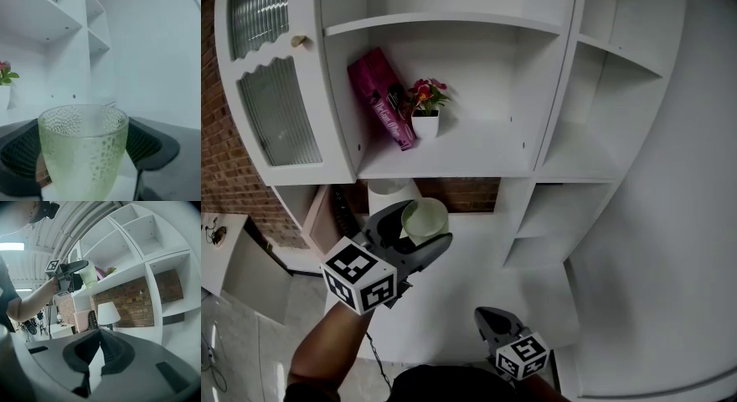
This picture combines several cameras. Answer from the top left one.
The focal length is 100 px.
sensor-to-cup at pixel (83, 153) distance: 6.4 centimetres.
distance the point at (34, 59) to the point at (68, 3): 33.4 centimetres.
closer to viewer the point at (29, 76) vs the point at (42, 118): The point at (42, 118).
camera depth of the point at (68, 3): 34.1 centimetres.
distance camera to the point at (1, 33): 22.2 centimetres.
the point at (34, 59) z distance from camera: 37.2 centimetres.
